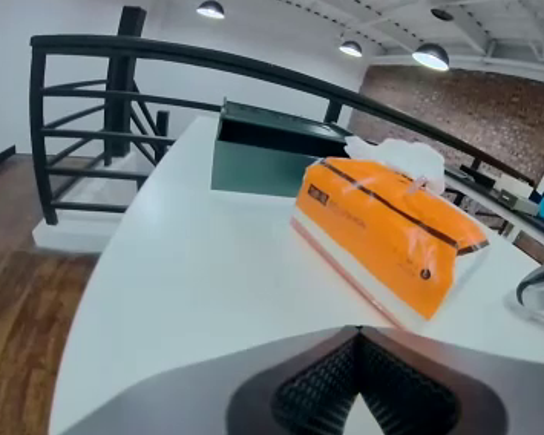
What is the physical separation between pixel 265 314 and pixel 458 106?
4.71m

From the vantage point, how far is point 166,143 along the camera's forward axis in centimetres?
107.4

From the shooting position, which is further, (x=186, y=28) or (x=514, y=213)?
(x=186, y=28)

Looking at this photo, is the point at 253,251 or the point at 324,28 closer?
the point at 253,251

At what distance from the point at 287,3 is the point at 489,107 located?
16.436ft

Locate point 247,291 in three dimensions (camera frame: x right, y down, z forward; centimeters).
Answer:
(-1.8, 5.1, 16.4)

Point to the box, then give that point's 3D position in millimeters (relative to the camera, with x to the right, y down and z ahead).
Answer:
[270,150], at (-4, -74, 262)

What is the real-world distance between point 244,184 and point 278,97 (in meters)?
5.69

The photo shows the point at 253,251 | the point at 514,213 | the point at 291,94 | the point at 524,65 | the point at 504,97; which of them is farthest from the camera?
the point at 291,94

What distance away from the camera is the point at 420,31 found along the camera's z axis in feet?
10.47

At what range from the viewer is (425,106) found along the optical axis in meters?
3.64

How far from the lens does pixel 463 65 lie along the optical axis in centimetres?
267.6

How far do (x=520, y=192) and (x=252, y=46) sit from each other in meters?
5.93

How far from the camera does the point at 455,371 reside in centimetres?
4.8

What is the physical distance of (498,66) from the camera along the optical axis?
2.04 meters

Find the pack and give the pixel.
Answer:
(388,228)

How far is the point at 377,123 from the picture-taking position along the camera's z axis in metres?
4.85

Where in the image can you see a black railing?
(114,75)

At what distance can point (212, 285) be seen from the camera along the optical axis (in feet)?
0.54

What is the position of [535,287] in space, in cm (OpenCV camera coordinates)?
(25.5, 7.7, 12.8)
